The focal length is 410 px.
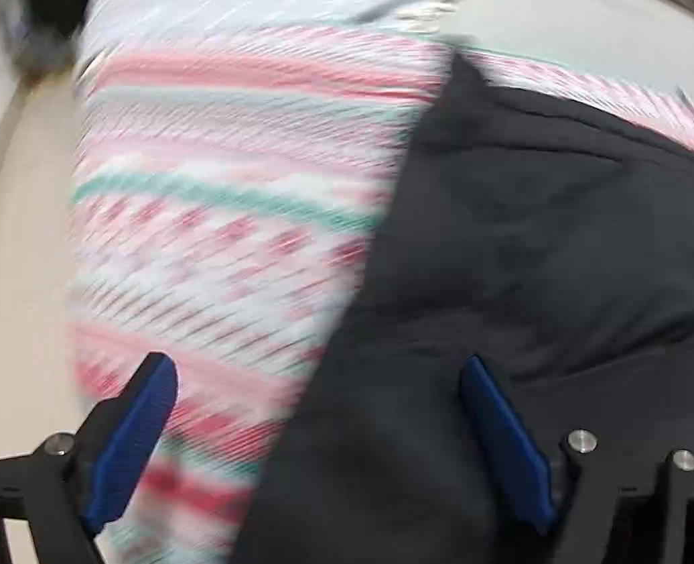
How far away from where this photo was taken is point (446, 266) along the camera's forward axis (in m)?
0.14

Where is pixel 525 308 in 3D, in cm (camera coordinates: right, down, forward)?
(6.4, 1.0, 13.8)

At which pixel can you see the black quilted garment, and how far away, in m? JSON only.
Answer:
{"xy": [568, 298], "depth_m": 0.136}

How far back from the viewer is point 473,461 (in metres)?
0.10

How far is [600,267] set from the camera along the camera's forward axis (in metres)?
0.14

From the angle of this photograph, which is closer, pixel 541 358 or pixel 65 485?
pixel 65 485

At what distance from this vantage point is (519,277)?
0.465 feet

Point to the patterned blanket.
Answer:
(213, 204)

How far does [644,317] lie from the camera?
13.2 centimetres

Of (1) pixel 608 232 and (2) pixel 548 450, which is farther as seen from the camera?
(1) pixel 608 232

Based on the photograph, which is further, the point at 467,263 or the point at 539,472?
the point at 467,263

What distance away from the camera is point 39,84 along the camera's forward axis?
1219mm

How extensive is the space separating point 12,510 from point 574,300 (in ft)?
0.57

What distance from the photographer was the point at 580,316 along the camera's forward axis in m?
0.13

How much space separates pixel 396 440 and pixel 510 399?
34 mm

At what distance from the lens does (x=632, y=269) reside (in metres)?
0.14

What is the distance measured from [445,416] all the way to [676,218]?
0.485 feet

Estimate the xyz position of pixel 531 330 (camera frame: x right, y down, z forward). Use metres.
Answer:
(0.065, 0.018, 0.135)

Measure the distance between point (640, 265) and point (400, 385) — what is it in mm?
112
